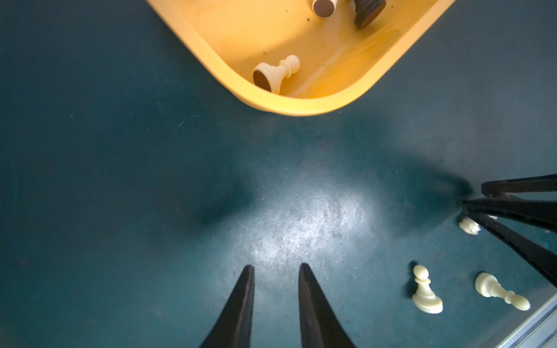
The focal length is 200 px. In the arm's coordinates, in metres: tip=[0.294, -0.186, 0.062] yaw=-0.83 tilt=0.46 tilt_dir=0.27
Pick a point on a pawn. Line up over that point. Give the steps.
Pawn: pixel (269, 75)
Spot straight below the gripper: (261, 237)
Offset right in the picture ≈ 0.003 m
Offset up in the picture ≈ 0.103 m
Picture right, in the arm's axes = (cos(yaw), sin(yaw)) = (cos(-0.83), sin(-0.83)) = (0.675, -0.738)
Picture up, in the arm's axes = (-sin(yaw), cos(yaw)) = (0.738, 0.675)
Move = offset right * picture right + offset up * picture up = 0.003 * (0.675, -0.738) + 0.103 * (0.738, 0.675) = (0.078, 0.067) m
Target = tip + move = (0.294, -0.186) + (0.078, 0.067) = (0.372, -0.119) m
Distance to move = sqrt(0.078^2 + 0.067^2) = 0.103 m
Lined up to begin with (within 0.02 m)? 0.103 >= 0.02, so no
